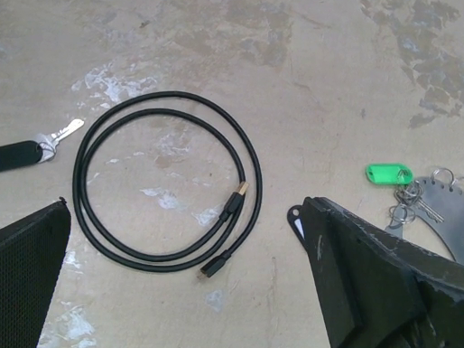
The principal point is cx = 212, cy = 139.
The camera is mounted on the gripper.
(1) Tell me the x, y and z of the black tag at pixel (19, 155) as seen from the camera, in cm, with x right, y down, z forward.
Solution: [-16.5, 1.3, 32.9]
(2) Along the camera's axes (x right, y down, z forward), how many cm is the green key from the gripper's fingertips in x, in y, and in z? Make each value positive if it lies on that axis's positive side of the fingertips.
Solution: [17.4, 0.8, 22.7]
